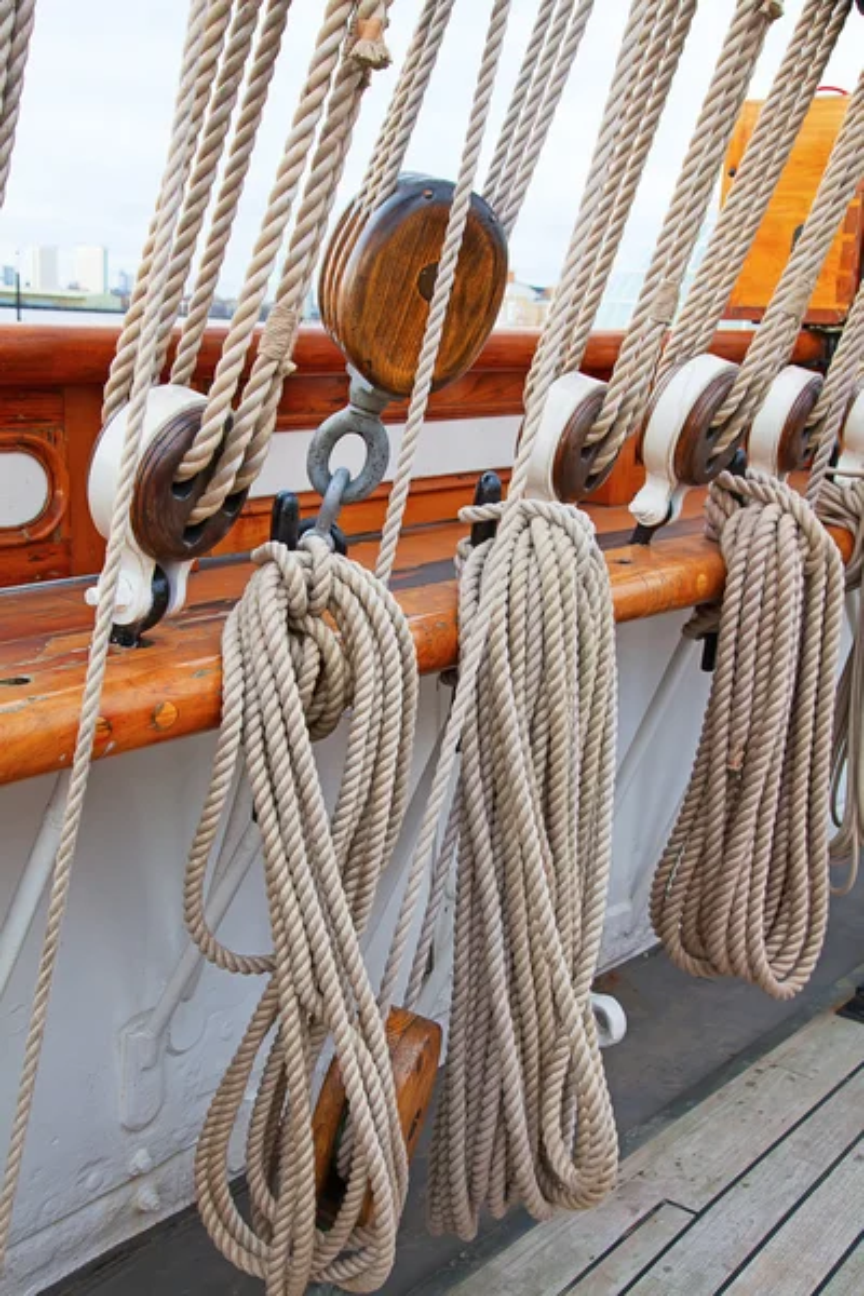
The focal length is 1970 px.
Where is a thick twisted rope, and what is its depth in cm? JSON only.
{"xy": [534, 884], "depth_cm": 224.1}
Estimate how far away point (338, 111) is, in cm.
199.2
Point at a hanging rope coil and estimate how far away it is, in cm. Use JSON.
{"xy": [316, 910], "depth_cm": 202.9}
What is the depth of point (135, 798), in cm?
244.3
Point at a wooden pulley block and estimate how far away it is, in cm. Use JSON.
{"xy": [156, 502], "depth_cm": 199.4}
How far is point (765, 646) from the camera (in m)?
2.665
